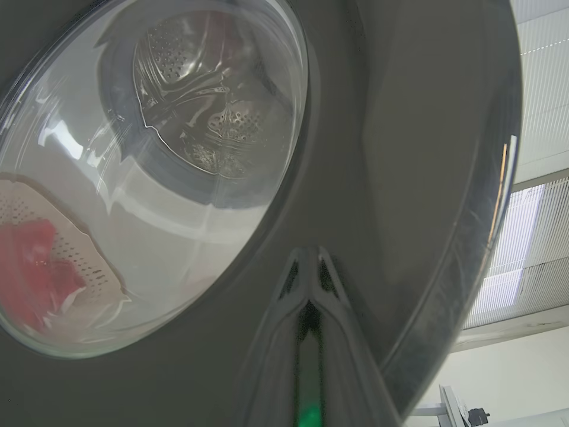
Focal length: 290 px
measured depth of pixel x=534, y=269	1.73m
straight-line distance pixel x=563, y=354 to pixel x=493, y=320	0.45m
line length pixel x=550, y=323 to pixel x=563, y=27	1.88m
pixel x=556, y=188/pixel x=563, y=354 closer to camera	Pixel x=556, y=188
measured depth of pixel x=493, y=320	2.06m
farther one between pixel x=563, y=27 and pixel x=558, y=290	Pixel x=558, y=290
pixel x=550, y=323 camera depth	1.83m
